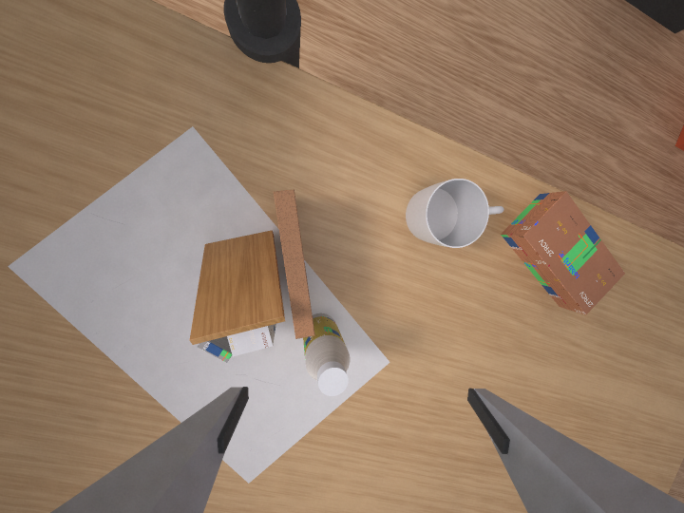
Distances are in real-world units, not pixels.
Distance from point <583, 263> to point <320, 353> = 41.3 centimeters
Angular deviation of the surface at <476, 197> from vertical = 1 degree
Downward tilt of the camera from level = 78 degrees
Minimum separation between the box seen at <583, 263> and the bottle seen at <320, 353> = 29.1 centimeters
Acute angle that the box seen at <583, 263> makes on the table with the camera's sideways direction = 46 degrees
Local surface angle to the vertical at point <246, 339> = 90 degrees
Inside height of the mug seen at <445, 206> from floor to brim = 6.4 centimeters
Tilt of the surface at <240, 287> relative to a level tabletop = 56 degrees
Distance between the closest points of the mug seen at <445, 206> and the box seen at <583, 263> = 4.9 centimeters
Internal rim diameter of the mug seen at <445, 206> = 8.2 centimeters
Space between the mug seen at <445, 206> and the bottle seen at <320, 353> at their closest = 16.8 centimeters
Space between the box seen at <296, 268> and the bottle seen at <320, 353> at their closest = 1.0 centimeters
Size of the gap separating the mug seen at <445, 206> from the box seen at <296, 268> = 15.4 centimeters
